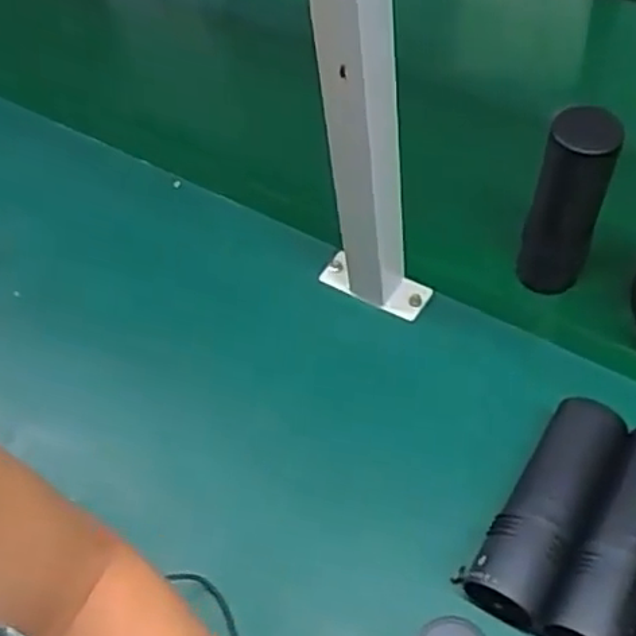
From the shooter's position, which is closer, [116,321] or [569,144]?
[569,144]

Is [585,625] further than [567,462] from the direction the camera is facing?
No

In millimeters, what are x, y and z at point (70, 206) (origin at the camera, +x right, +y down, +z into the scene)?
(-258, -115, 853)

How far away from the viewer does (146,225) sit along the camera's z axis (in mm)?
822

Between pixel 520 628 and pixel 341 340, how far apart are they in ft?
0.975

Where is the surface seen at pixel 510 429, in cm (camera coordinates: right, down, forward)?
(15.5, 9.0, 63.6)

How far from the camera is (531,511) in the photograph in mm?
533

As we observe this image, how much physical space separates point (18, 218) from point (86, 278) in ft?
0.405

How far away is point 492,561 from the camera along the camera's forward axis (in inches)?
20.42

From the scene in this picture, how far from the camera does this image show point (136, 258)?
2.621ft

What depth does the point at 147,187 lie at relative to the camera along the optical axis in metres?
0.855

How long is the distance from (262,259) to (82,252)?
0.608 feet

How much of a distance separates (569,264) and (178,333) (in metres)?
0.360

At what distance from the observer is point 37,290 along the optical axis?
790 millimetres

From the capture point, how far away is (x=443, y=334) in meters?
0.696

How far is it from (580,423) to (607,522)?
7.9 cm

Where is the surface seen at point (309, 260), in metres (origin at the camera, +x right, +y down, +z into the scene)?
(-0.008, -0.053, 0.750)

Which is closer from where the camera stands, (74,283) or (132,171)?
(74,283)

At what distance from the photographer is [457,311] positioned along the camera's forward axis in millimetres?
701

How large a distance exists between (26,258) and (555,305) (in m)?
0.518

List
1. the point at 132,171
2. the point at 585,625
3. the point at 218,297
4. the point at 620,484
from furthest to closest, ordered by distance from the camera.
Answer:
the point at 132,171, the point at 218,297, the point at 620,484, the point at 585,625

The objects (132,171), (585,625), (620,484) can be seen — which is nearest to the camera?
(585,625)

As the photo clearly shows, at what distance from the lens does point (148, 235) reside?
81.1cm
